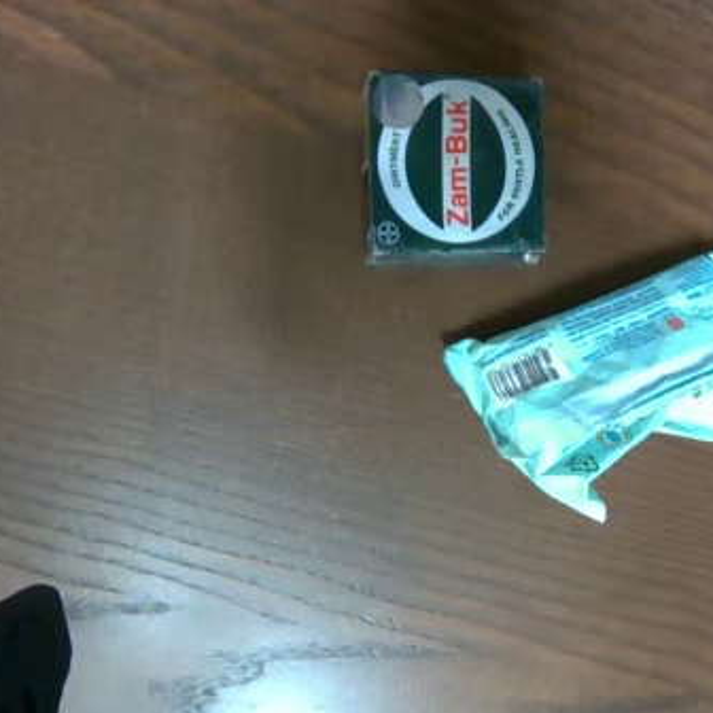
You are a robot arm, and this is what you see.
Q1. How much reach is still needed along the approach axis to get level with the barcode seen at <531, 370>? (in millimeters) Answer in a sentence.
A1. The approach depth from the fingertips to the barcode seen at <531, 370> is about 150mm.

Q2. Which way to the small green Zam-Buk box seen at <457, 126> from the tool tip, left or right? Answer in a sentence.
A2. Relative to my fingers, the small green Zam-Buk box seen at <457, 126> is on my right.

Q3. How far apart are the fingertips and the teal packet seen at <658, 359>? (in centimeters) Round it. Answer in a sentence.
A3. The distance from the fingertips to the teal packet seen at <658, 359> is 18cm.

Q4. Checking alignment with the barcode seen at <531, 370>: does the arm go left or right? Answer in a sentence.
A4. The barcode seen at <531, 370> lies to the gripper's right.

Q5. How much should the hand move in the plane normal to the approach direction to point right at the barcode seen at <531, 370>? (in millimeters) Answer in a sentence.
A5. Aligning the claw with the barcode seen at <531, 370> in the gripper's frame takes 47mm right and 31mm down.

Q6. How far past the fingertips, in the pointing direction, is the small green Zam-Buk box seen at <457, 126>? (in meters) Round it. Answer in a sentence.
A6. Depth-wise, along the approach, the small green Zam-Buk box seen at <457, 126> lies in front of the fingers by 0.18m.

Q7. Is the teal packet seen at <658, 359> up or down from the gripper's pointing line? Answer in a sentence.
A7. In the gripper's own frame, pointing straight at the teal packet seen at <658, 359> requires the gripper to move down.

